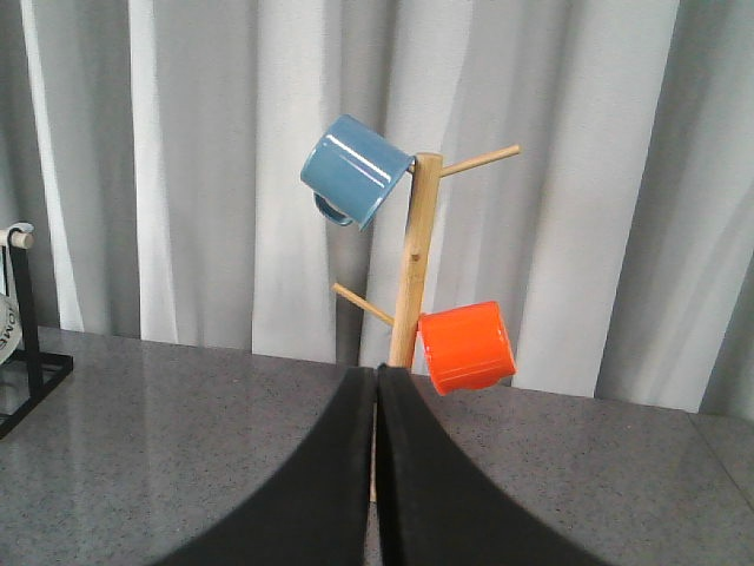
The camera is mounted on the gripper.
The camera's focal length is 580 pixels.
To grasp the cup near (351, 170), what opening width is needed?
approx. 6.6 centimeters

